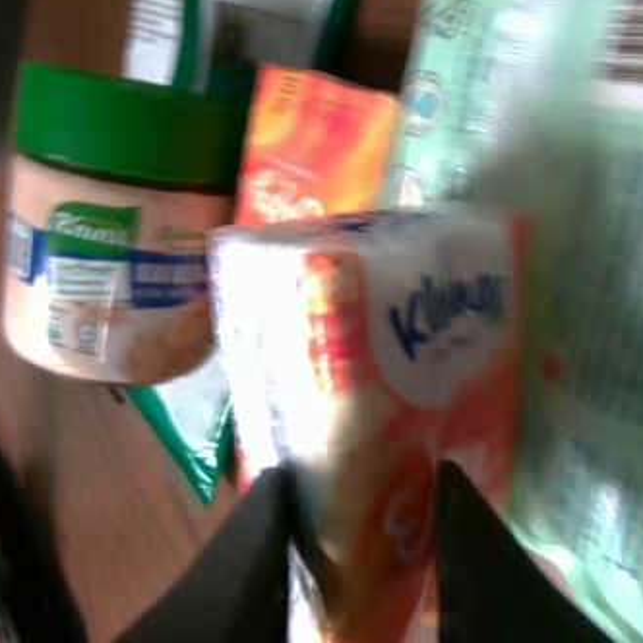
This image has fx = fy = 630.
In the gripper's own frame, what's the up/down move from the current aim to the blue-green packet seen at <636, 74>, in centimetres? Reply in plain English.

Offset is 6.2 centimetres up.

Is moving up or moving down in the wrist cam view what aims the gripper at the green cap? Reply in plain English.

The gripper should go up.

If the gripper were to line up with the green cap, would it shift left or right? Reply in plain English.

Left, I think.

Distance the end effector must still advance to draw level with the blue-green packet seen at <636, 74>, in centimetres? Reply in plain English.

3.0 centimetres ahead.

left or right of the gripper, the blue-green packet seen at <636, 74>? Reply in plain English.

Right, that's it.

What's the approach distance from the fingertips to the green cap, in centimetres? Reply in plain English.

Around 9.2 centimetres to go.

